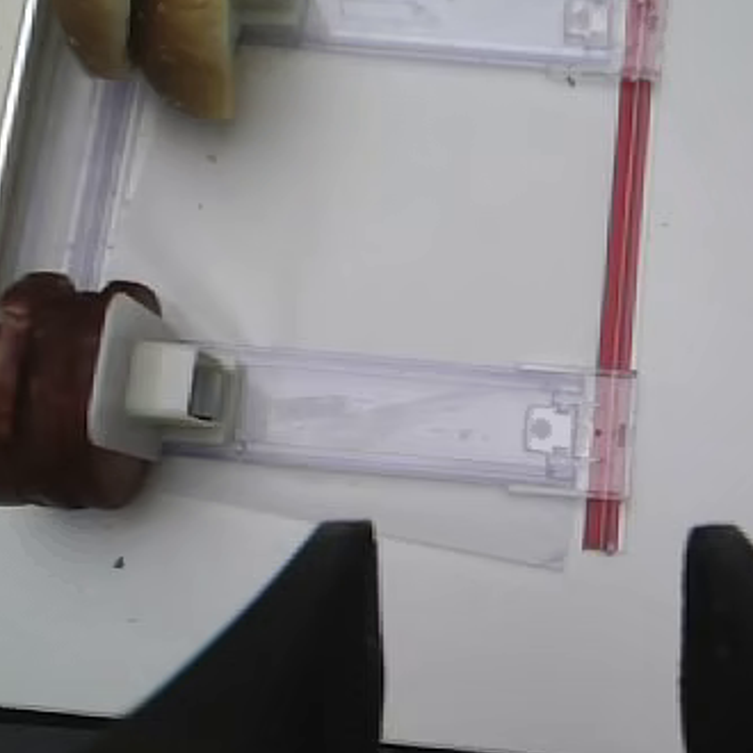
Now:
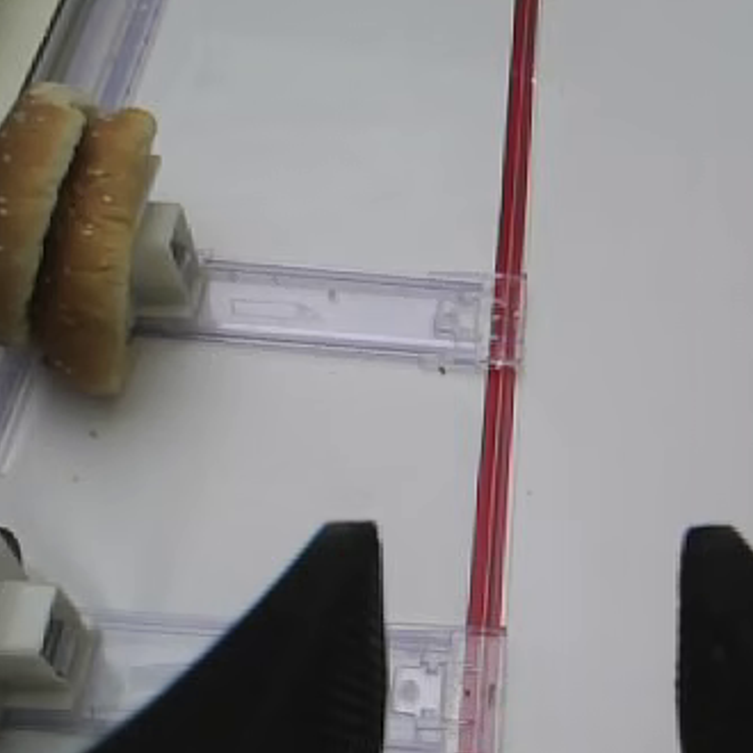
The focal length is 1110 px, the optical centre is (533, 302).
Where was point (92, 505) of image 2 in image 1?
[219, 235]
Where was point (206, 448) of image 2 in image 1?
[327, 174]
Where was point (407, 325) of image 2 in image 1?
[532, 28]
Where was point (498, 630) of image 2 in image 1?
[629, 373]
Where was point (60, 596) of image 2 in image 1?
[201, 357]
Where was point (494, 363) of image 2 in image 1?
[628, 76]
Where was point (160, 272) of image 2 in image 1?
out of view
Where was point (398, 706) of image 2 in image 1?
[530, 444]
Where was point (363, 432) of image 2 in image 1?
[488, 157]
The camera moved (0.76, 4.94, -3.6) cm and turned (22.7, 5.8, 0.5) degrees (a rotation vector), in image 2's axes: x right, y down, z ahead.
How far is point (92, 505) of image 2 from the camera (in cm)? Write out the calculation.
Match in image 1: (219, 235)
Lens distortion: small
Corrected for the turn = (219, 235) rotated by (-22.7, -5.8, -0.5) degrees = (71, 700)
Parallax in y = 700 − 505 = 195 px
Pixels from centre = 700 − 302 = 398 px
Depth = (focal length × move down − pixels from centre × move ahead) / parallax = (1110 × 4.94 − 398 × (-3.6)) / 195 = (5483.4 − (-1432.8)) / 195 = 6916.2 / 195 = 35.5 cm
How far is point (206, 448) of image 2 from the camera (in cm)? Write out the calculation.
Match in image 1: (327, 174)
Lens distortion: small
Corrected for the turn = (327, 174) rotated by (-22.7, -5.8, -0.5) degrees = (198, 628)
Parallax in y = 628 − 448 = 180 px
Pixels from centre = 628 − 302 = 326 px
Depth = (focal length × move down − pixels from centre × move ahead) / parallax = (1110 × 4.94 − 326 × (-3.6)) / 180 = (5483.4 − (-1173.6)) / 180 = 6657 / 180 = 37.0 cm
